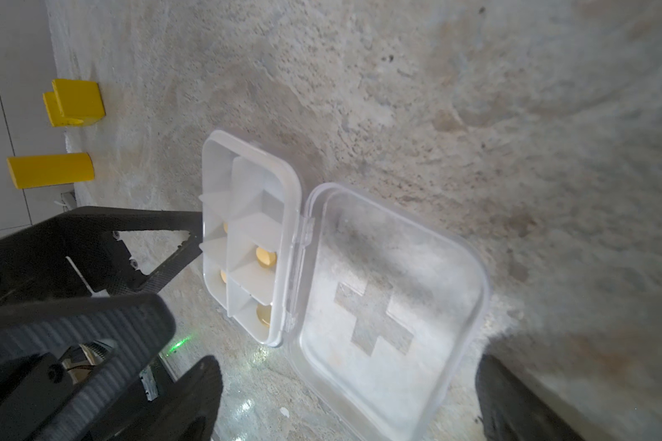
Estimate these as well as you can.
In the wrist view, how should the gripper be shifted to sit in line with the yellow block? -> 24.0 cm left and 5.2 cm up.
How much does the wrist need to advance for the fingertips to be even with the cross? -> 2.6 cm.
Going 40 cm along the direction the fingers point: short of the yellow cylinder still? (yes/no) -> No.
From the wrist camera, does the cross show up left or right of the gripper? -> Right.
